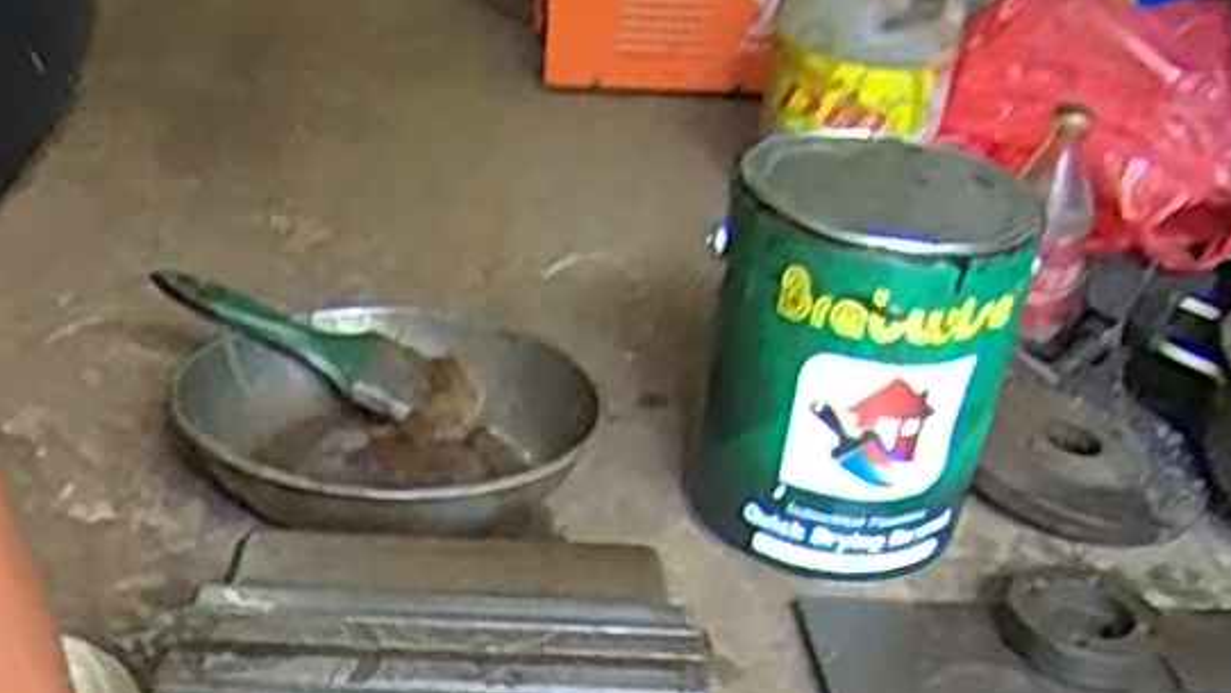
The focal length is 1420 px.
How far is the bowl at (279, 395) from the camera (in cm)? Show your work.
Edge pixels: (167, 406), (596, 425)
Actual span ≈ 25.4 cm
Apparent span = √((596 − 167)² + (425 − 406)²) = 429 px
Distance from the camera = focal length × actual span / apparent span = 1420 × 25.4 / 429 = 84.1 cm
